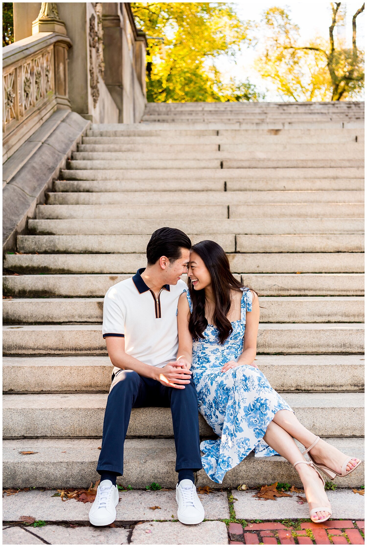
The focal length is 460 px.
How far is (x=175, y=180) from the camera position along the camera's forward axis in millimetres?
5902

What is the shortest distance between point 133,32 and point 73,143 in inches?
439

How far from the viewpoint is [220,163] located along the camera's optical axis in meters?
6.32

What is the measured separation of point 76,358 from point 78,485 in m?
1.04

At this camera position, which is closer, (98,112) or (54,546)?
(54,546)

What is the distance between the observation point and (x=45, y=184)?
18.2 feet

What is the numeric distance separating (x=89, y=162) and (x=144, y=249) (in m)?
2.26

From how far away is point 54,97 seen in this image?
751 cm

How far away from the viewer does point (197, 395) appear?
9.46 feet

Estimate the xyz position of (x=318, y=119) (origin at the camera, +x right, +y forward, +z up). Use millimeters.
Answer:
(3704, 12758, 4238)

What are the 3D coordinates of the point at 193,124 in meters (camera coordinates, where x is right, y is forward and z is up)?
(0.20, 9.77, 3.14)

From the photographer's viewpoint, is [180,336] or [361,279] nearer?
[180,336]

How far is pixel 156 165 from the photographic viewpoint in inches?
251

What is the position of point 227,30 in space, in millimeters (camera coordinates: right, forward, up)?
(2189, 23297, 12204)

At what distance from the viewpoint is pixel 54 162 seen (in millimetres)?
6027

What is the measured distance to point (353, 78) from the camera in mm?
21766

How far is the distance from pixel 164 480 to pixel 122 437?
44cm

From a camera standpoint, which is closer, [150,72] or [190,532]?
[190,532]

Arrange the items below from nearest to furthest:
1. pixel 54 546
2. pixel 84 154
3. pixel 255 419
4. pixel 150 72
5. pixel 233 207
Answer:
1. pixel 54 546
2. pixel 255 419
3. pixel 233 207
4. pixel 84 154
5. pixel 150 72

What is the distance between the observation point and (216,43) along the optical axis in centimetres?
2261

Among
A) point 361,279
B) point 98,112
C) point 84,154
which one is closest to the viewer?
point 361,279

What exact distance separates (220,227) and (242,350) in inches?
79.2

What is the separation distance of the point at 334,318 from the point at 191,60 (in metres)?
20.6
